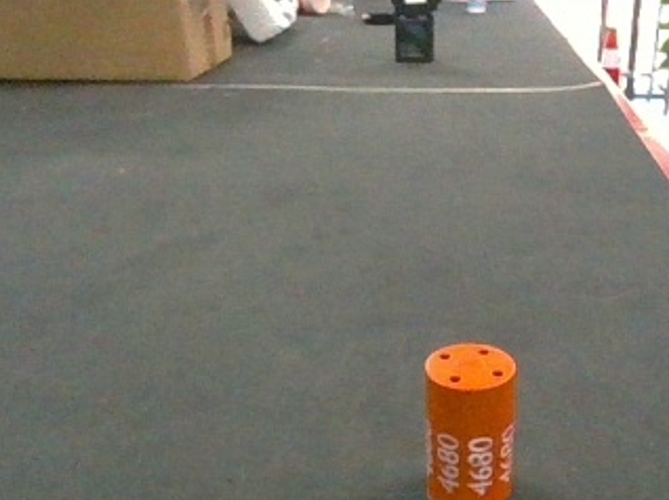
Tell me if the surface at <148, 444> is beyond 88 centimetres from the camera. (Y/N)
N
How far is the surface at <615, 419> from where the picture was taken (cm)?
Approximately 48.5 centimetres.
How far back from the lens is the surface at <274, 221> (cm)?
I'd say 85.6 centimetres.
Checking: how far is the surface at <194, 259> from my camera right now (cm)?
Roughly 77.1 centimetres from the viewpoint.
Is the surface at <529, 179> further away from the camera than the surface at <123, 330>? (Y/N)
Y
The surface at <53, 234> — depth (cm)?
84.7 centimetres, roughly.
